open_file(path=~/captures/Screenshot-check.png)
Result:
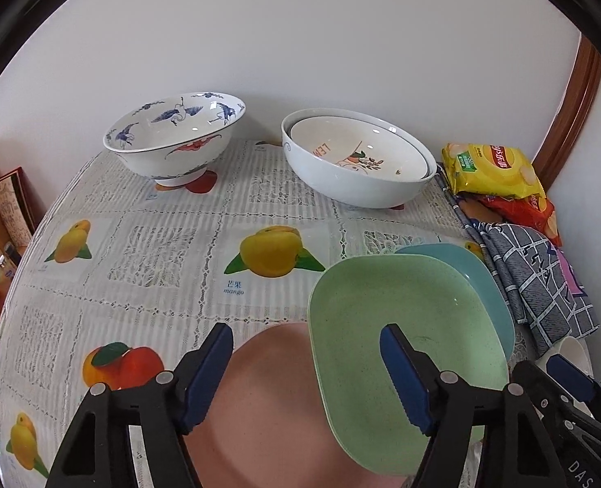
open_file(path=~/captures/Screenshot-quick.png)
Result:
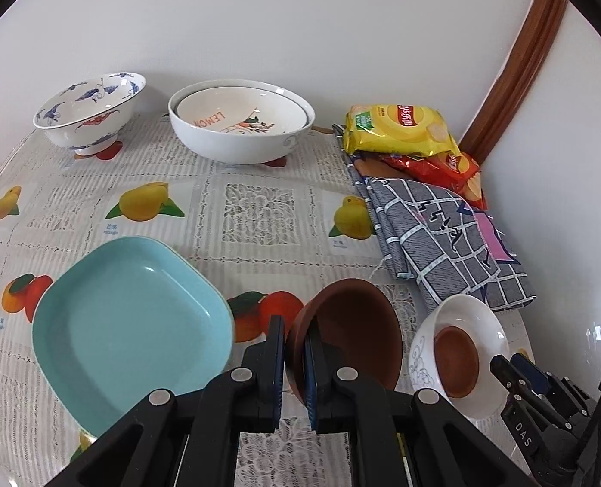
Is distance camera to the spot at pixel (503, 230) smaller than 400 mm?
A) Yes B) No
B) No
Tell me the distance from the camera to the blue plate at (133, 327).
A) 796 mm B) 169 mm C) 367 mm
B) 169 mm
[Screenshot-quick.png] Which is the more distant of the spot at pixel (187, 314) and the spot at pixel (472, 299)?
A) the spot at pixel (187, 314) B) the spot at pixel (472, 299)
B) the spot at pixel (472, 299)
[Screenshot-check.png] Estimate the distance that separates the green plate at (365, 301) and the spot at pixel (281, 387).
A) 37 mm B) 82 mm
B) 82 mm
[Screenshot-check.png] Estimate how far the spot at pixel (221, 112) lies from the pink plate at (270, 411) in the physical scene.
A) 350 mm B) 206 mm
A) 350 mm
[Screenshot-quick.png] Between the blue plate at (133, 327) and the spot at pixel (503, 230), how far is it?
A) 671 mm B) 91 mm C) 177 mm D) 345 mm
A) 671 mm
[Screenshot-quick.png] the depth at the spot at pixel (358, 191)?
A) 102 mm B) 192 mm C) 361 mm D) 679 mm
C) 361 mm
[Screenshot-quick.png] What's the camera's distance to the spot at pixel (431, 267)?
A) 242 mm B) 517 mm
A) 242 mm
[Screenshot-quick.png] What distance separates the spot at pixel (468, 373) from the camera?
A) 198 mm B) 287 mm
A) 198 mm
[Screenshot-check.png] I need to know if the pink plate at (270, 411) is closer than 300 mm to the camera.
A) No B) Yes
B) Yes
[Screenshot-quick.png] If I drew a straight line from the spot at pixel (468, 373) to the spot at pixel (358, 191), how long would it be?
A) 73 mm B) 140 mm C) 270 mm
C) 270 mm
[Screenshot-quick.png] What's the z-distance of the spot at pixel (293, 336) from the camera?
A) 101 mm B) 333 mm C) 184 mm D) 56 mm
A) 101 mm
